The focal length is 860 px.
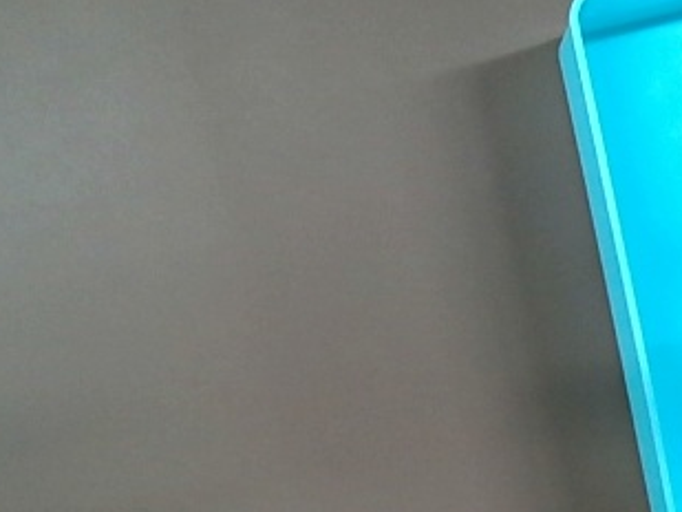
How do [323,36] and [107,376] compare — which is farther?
[107,376]

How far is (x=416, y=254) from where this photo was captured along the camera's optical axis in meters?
0.501

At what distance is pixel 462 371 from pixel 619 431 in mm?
103

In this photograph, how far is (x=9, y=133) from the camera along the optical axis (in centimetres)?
51.6

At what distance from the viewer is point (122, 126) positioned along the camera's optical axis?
509 millimetres

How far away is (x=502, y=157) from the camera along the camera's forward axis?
1.607ft

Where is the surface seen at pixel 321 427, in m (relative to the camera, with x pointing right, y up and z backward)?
(-0.011, -0.105, -0.518)

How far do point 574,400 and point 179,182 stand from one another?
0.877 feet

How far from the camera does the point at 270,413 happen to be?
20.49 inches

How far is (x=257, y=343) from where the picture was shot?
516 mm

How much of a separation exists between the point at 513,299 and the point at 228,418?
18.7 cm

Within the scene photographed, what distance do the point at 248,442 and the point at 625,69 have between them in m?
0.313

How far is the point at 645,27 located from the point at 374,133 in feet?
0.538

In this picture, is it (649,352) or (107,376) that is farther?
(107,376)

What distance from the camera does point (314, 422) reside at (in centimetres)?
51.9

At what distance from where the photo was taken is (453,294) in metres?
0.502

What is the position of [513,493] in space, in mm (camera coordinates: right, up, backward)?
(106, -146, -512)

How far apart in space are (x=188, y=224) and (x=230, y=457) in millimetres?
145

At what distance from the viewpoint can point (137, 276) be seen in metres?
0.518

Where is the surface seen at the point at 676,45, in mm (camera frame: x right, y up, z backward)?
(189, 119, -473)
